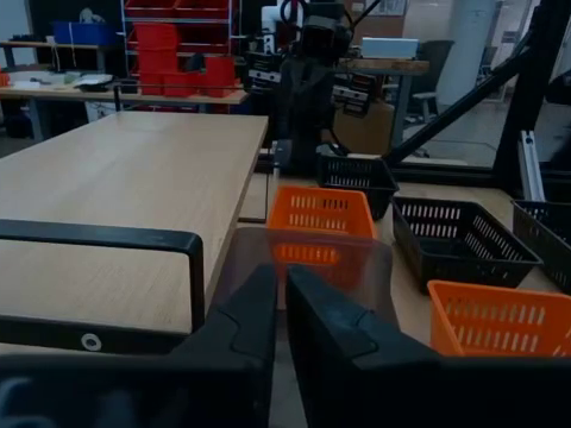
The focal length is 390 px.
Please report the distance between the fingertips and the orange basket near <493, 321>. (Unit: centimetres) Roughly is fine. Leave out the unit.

29

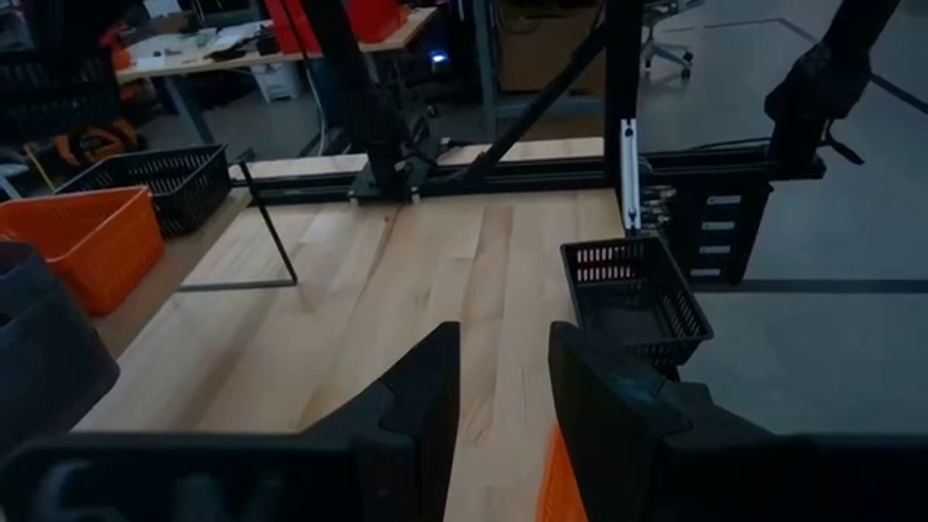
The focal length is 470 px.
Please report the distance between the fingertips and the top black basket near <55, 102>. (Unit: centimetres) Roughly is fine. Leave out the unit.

41

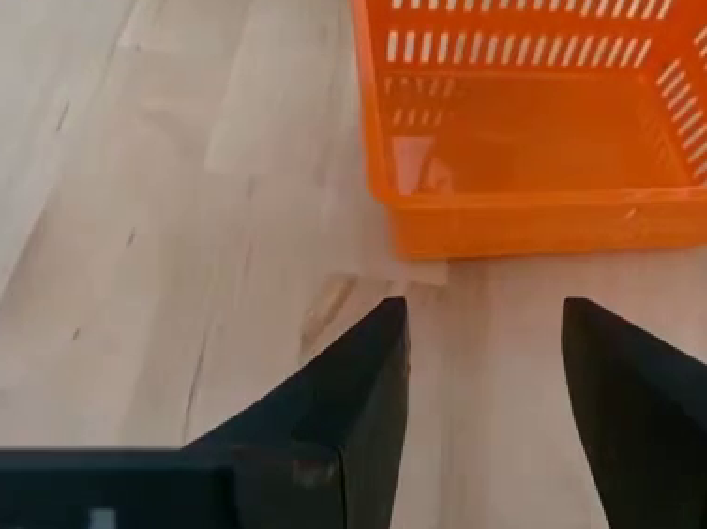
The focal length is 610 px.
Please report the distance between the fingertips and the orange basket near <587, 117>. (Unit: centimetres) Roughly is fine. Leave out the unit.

18

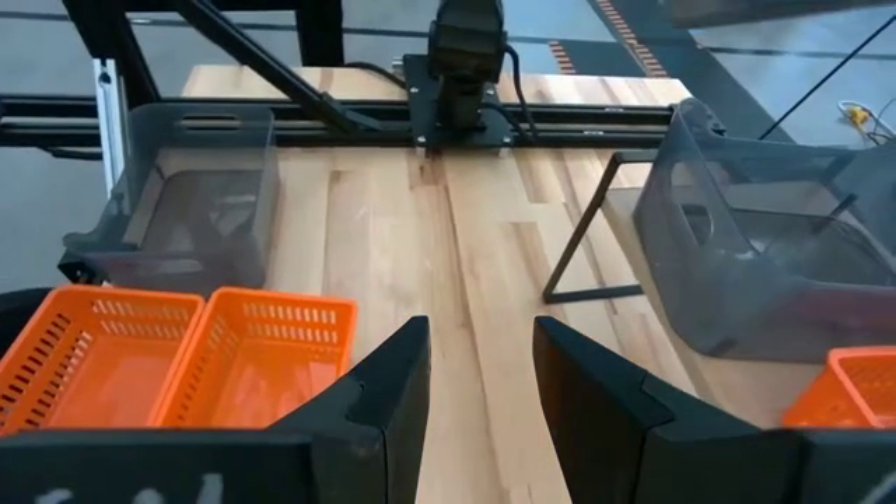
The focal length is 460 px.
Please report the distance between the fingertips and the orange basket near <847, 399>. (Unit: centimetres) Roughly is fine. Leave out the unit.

18

